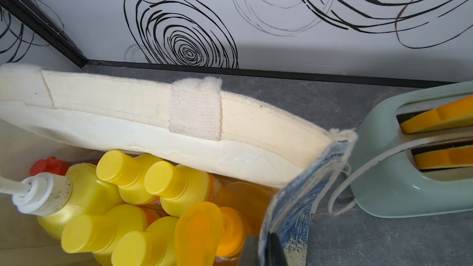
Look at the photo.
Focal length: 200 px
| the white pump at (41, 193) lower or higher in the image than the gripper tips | higher |
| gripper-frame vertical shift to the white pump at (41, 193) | 0.041 m down |
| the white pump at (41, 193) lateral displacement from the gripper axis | 0.200 m left |
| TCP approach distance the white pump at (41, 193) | 0.074 m |
